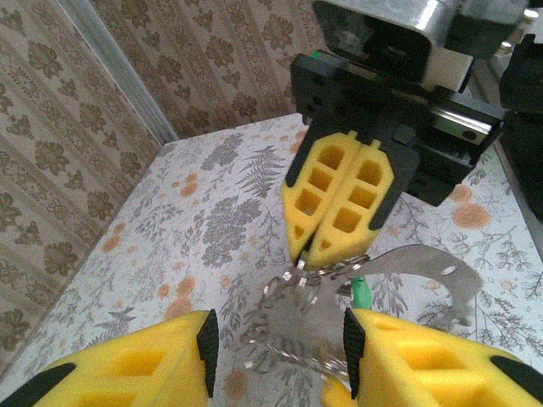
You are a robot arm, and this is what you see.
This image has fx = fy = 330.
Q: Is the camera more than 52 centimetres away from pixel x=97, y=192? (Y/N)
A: Y
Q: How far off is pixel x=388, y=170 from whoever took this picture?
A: Approx. 14.4 centimetres
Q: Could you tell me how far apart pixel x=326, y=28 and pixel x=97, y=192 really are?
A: Approx. 72.1 centimetres
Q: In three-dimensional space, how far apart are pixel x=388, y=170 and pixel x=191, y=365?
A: Approx. 11.2 centimetres
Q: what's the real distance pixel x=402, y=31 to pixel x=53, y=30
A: Approx. 80.3 centimetres
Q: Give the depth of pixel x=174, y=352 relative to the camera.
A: Approx. 6.9 centimetres
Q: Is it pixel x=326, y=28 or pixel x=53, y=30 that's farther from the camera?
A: Pixel x=53, y=30
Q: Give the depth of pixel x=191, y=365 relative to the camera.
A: Approx. 6.9 centimetres
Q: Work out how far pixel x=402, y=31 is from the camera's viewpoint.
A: Approx. 10.9 centimetres
